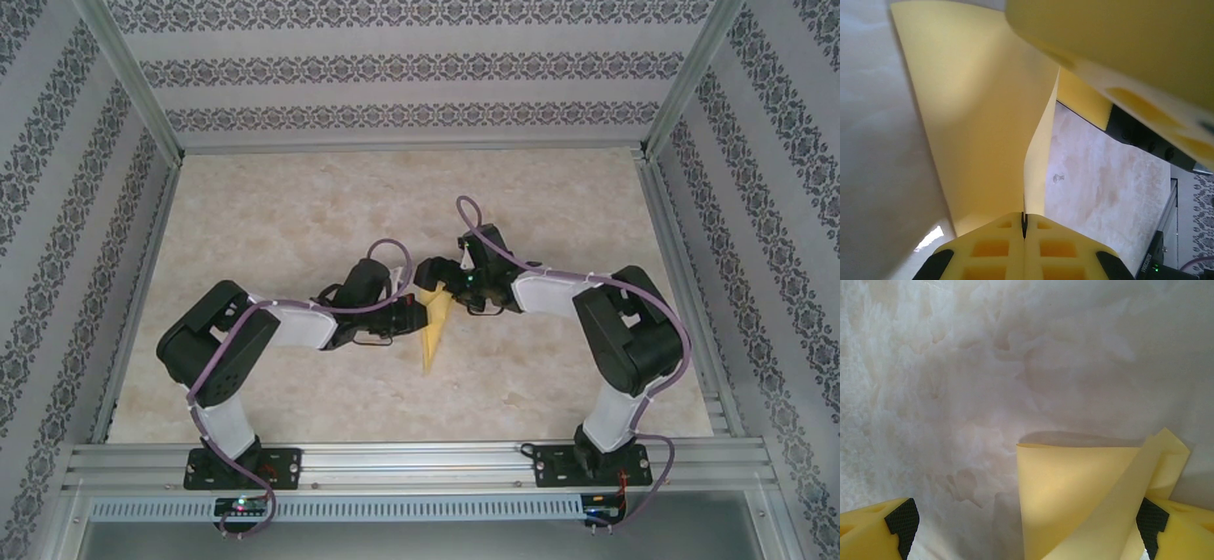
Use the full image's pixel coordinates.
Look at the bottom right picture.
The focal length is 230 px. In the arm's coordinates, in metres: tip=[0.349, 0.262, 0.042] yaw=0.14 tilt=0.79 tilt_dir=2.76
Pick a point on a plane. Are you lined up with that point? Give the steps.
Plane: pixel (1074, 496)
Going straight down, the gripper lands at: (1065, 488)
Gap right in the image ≈ 0.005 m
Gap up in the image ≈ -0.003 m
Image right, in the arm's axes = (cos(yaw), sin(yaw)) = (cos(0.14), sin(0.14)) = (0.990, 0.140)
Image up, in the arm's axes = (-sin(yaw), cos(yaw)) = (-0.140, 0.990)
Move = gap right × image right + gap up × image up = 0.005 × (0.990, 0.140) + (-0.003) × (-0.140, 0.990) = (0.005, -0.002) m
Target = tip + move = (0.349, 0.262) + (0.005, -0.002) = (0.354, 0.260) m
Distance to move = √(0.005² + (-0.002)²) = 0.005 m
Lined up (within 0.02 m)? 0.005 < 0.02, so yes
